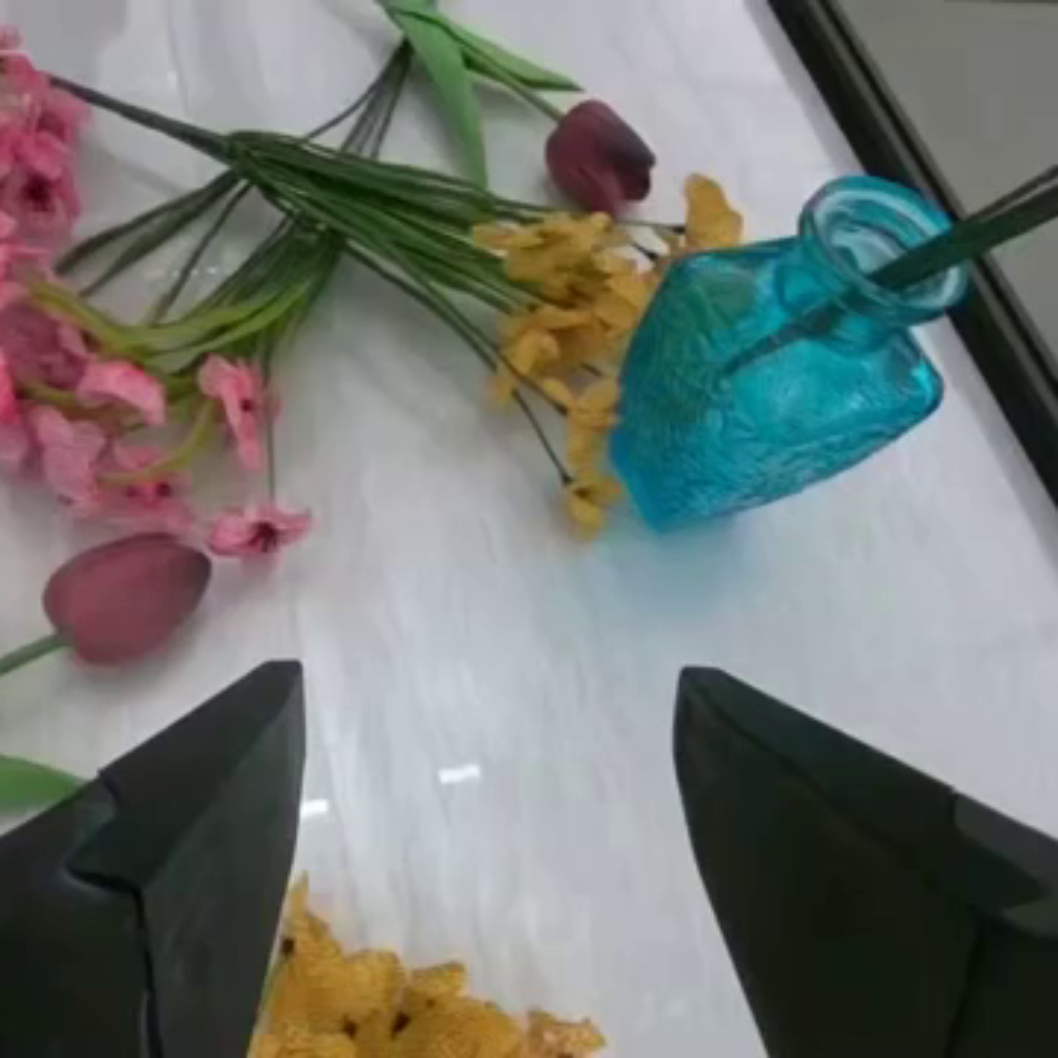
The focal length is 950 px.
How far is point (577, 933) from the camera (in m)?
0.272
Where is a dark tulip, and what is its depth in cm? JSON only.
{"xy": [124, 589], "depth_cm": 25.9}
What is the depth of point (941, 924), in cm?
6.1
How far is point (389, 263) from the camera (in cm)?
36.4
